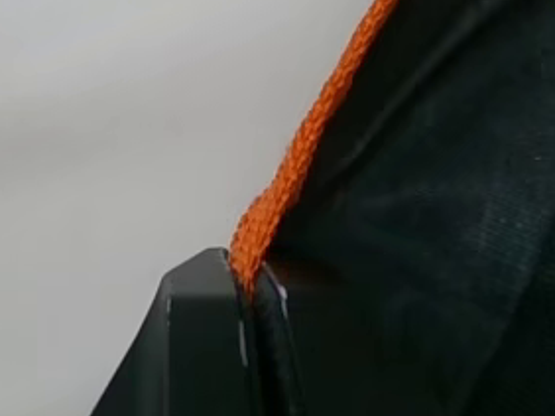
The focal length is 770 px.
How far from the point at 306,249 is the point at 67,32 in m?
0.055

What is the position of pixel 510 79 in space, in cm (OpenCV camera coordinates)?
(3.3, -1.8, 11.5)

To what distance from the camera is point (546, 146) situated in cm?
11.0

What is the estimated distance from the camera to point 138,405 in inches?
2.61

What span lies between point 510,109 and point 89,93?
62 millimetres

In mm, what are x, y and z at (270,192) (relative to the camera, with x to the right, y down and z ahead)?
(-1, -2, 104)

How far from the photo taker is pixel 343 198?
108mm

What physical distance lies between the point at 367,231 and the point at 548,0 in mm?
46

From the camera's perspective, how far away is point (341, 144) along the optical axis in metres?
0.110

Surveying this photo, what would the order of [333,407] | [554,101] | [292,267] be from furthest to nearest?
1. [554,101]
2. [292,267]
3. [333,407]

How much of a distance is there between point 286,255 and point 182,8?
4.9 cm

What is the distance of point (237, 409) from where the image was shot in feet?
0.210

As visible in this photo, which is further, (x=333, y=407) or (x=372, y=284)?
(x=372, y=284)

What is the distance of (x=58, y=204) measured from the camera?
111 millimetres

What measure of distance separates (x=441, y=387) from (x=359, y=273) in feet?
0.057

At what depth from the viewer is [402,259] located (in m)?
0.104

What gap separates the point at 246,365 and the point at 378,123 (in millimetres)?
52

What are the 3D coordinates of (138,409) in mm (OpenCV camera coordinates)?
(-12, 17, 66)

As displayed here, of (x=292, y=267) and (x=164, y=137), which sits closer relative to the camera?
(x=292, y=267)

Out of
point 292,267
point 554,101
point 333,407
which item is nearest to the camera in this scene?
point 333,407

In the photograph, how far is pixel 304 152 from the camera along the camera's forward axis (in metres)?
0.106

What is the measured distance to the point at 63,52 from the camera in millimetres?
122
